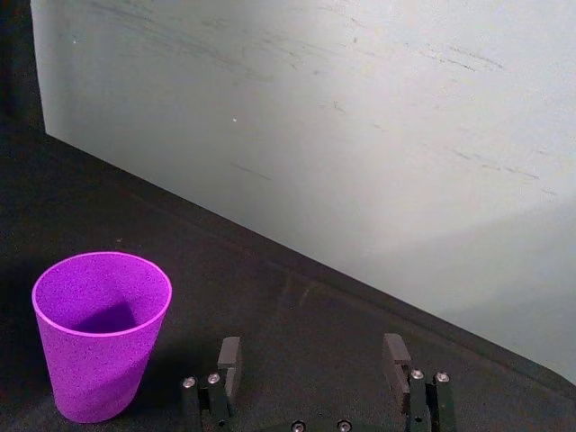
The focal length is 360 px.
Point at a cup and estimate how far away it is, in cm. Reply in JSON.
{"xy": [101, 303], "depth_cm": 21.9}
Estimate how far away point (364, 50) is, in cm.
59.3
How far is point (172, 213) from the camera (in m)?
0.414
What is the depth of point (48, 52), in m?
0.797
